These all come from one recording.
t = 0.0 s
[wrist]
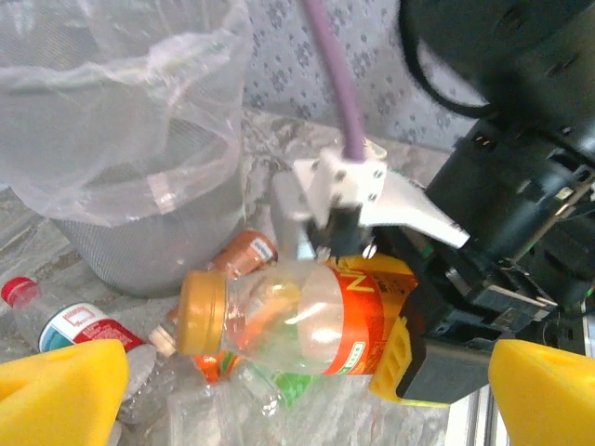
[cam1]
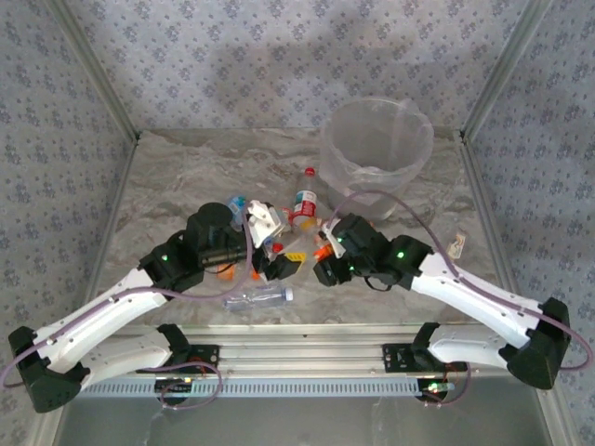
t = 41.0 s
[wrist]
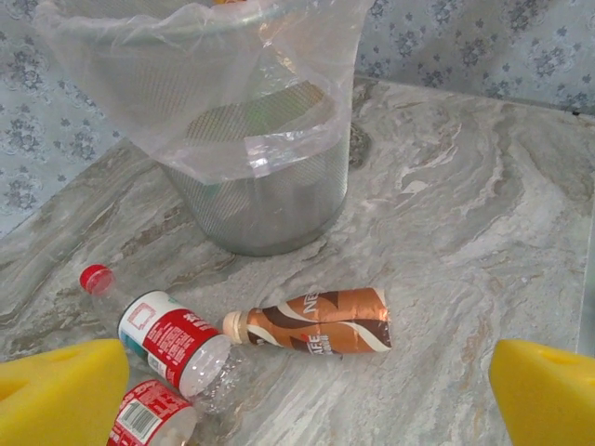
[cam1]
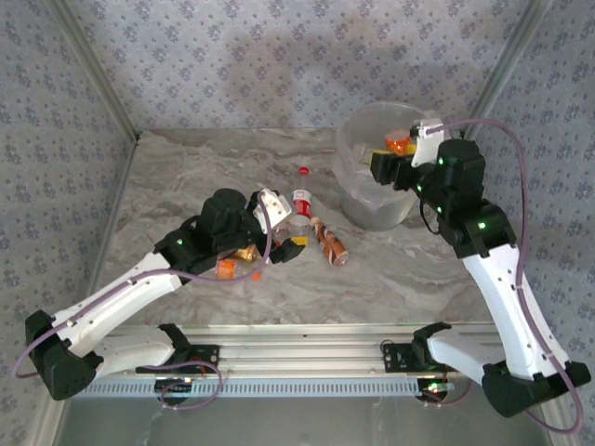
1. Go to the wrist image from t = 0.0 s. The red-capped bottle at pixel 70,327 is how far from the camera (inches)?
13.6in
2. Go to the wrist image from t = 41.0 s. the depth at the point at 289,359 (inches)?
14.3in
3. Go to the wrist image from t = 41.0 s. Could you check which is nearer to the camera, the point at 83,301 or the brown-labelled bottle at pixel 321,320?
the brown-labelled bottle at pixel 321,320
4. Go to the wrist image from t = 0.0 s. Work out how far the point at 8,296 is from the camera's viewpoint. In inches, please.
15.5in
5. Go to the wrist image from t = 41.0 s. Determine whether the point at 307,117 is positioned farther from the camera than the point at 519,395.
yes
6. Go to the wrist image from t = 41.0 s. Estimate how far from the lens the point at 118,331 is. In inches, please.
13.8in
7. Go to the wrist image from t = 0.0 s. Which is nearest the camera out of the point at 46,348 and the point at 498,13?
the point at 498,13
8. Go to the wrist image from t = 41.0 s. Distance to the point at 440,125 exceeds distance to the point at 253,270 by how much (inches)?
4.8in
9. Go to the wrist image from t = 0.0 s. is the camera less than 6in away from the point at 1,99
no
